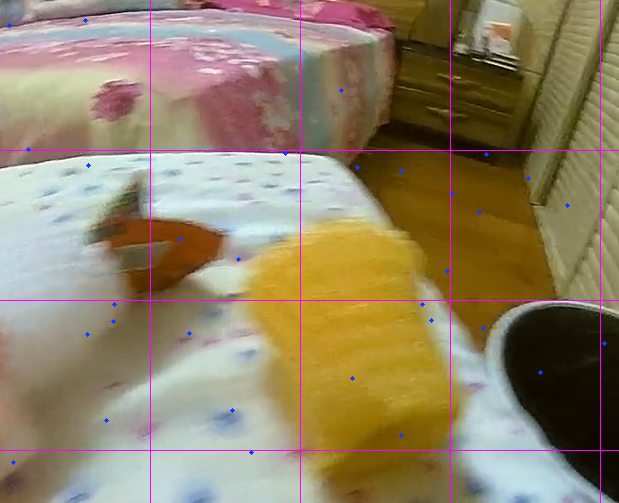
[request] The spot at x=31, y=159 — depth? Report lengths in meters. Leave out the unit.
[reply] 0.640
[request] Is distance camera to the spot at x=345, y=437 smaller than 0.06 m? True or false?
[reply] False
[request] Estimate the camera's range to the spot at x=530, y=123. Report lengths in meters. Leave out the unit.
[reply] 2.418
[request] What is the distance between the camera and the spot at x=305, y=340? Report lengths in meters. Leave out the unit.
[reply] 0.164
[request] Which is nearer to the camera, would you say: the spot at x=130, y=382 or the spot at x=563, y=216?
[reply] spot at x=130, y=382
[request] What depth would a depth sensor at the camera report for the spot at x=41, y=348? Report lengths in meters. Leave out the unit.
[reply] 0.162
